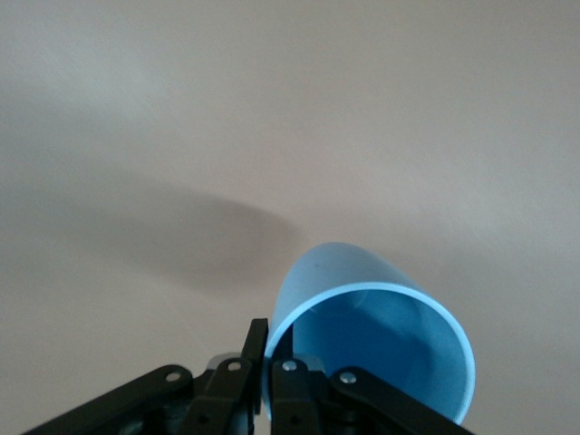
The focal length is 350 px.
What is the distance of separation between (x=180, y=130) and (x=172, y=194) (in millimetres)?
50

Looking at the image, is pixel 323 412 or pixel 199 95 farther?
pixel 199 95

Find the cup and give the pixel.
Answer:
(380,335)

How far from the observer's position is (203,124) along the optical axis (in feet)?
0.885

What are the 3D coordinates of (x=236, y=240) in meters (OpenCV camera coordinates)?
(-0.046, 0.016, 0.288)

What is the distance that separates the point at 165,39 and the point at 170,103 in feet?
0.151

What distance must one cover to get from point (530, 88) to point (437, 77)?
78mm

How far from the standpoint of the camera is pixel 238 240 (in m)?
0.288

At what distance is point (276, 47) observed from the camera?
0.263 metres

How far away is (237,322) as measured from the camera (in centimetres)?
30.0

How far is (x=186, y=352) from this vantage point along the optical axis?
30.3 cm

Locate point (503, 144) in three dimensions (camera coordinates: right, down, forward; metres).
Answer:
(0.173, -0.063, 0.286)

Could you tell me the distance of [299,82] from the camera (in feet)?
0.882

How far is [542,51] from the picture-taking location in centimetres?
27.5

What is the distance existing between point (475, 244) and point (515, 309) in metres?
0.075

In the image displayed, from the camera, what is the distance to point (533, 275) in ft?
1.013

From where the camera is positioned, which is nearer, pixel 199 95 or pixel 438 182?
pixel 199 95
